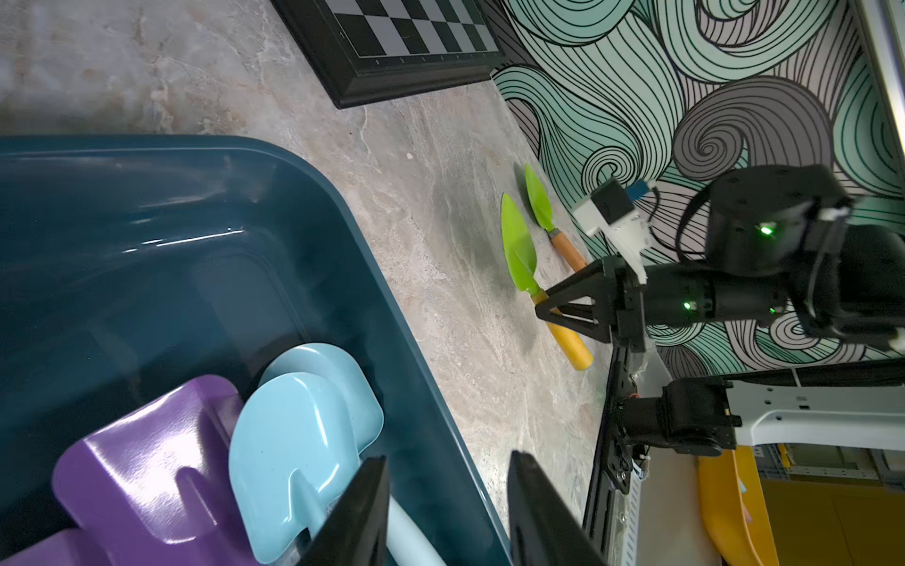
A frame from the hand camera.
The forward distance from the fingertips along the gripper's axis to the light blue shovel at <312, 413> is 0.07 metres.
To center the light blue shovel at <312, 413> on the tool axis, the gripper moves 0.08 metres to the left and 0.06 metres down.
